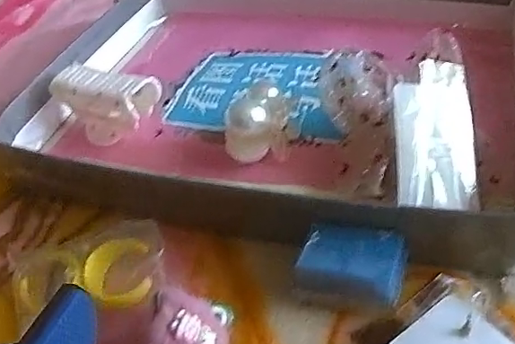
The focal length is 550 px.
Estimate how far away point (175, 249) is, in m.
0.265
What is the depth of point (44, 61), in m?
0.422
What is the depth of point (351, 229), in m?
0.232
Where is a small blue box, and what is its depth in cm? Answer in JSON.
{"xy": [347, 264], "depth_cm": 21.8}
